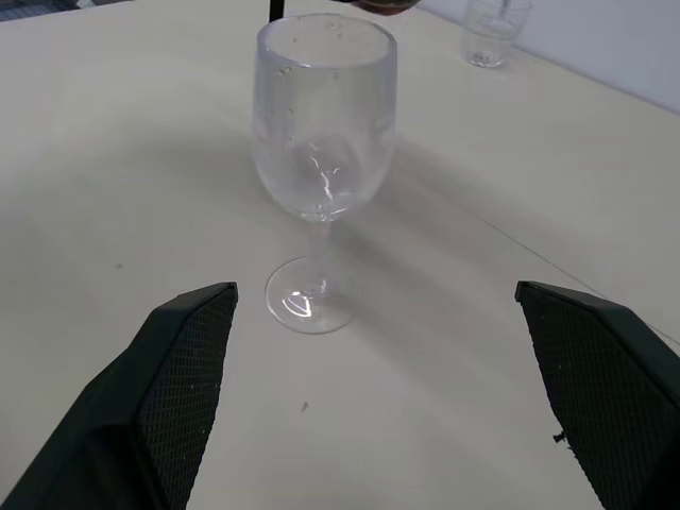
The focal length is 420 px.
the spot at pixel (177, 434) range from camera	6.7 cm.
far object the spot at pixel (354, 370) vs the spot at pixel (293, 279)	The spot at pixel (293, 279).
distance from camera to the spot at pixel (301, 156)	18.8 cm.
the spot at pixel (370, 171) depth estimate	20.0 cm.
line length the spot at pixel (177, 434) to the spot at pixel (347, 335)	21.8 cm.
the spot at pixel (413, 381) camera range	26.2 cm.
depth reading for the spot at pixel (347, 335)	28.1 cm.
